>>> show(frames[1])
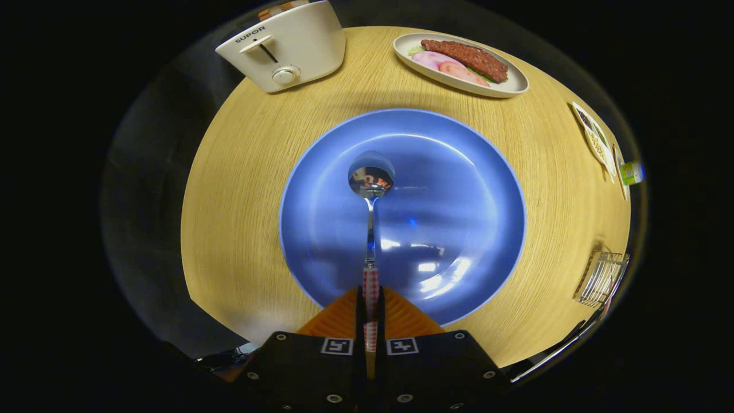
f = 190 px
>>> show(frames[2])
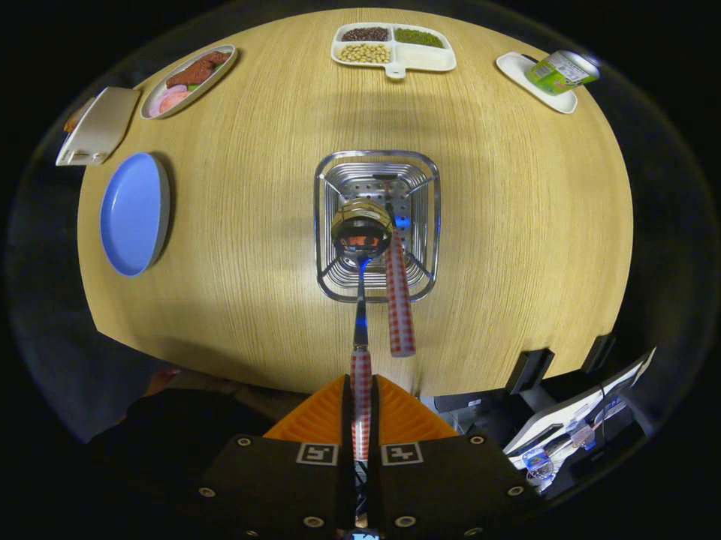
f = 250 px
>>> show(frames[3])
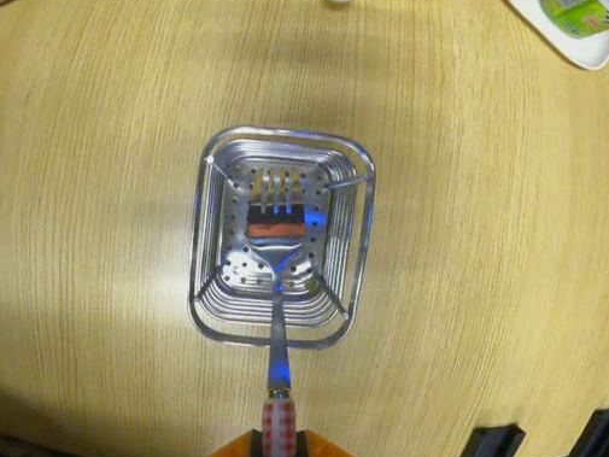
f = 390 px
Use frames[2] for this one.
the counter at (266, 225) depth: 24.3 centimeters
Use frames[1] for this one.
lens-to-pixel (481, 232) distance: 14.8 centimeters
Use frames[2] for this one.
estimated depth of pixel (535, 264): 23.1 centimeters
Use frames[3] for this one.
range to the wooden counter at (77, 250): 24.9 centimeters
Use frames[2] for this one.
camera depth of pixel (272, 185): 23.3 centimeters
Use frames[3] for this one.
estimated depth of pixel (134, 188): 25.1 centimeters
